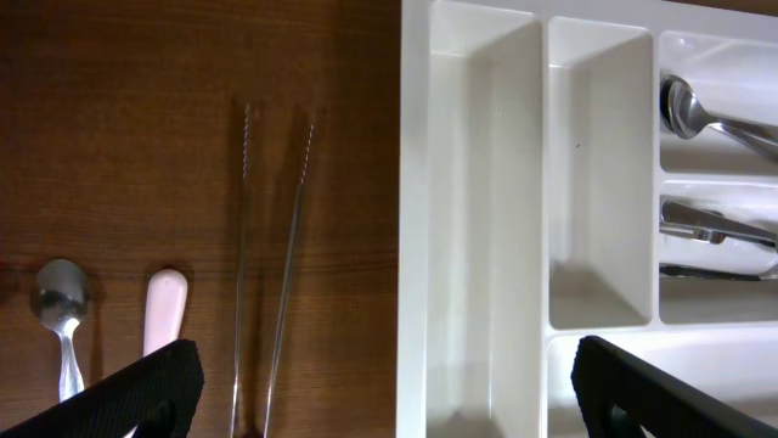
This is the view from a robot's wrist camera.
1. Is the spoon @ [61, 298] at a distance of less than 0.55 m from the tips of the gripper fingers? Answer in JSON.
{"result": true}
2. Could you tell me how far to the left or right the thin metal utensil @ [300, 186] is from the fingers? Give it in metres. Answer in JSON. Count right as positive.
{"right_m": -0.058}
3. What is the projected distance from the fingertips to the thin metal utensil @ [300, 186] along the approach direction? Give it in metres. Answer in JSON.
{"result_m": 0.173}
